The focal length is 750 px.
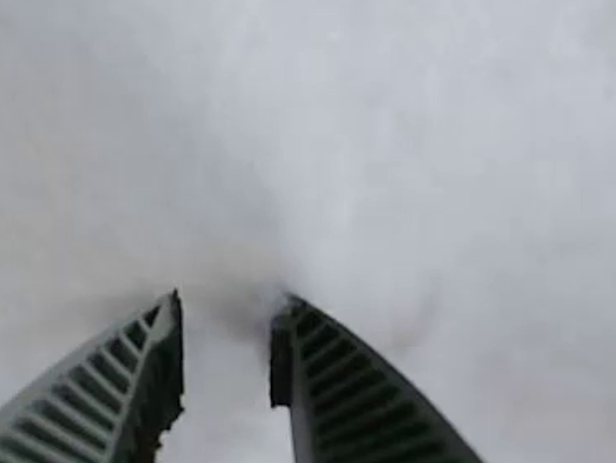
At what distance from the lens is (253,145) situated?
0.115 metres

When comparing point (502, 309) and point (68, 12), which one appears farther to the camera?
point (502, 309)

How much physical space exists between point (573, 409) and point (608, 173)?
4.1 centimetres

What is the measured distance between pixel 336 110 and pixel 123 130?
0.107 feet

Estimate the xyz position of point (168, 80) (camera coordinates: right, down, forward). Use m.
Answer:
(-0.021, -0.023, 0.110)

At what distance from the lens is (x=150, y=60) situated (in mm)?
109

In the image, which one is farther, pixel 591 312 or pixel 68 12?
pixel 591 312

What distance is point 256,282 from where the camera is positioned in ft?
0.402

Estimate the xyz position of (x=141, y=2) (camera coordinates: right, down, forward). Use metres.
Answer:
(-0.024, -0.033, 0.106)

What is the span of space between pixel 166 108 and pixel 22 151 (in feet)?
0.077

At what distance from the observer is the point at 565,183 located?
121mm

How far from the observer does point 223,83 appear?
0.111 metres

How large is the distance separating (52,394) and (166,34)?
5.3cm

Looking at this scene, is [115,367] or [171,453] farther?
[171,453]

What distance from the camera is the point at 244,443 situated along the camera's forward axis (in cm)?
13.3

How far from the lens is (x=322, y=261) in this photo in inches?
4.81

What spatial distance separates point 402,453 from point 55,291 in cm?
6.2

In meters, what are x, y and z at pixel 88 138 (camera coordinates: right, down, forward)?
(-0.034, -0.014, 0.112)

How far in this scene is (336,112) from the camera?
114 mm

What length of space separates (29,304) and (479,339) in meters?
0.075

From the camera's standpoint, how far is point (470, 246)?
0.123 m
